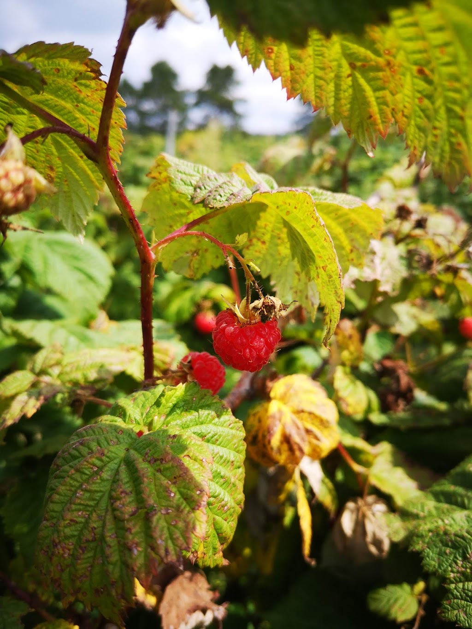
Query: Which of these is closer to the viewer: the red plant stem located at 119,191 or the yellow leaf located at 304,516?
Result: red plant stem
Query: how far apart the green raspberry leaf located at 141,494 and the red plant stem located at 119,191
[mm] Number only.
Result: 78
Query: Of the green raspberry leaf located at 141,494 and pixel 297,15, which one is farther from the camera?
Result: green raspberry leaf located at 141,494
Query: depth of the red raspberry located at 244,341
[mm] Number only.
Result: 162
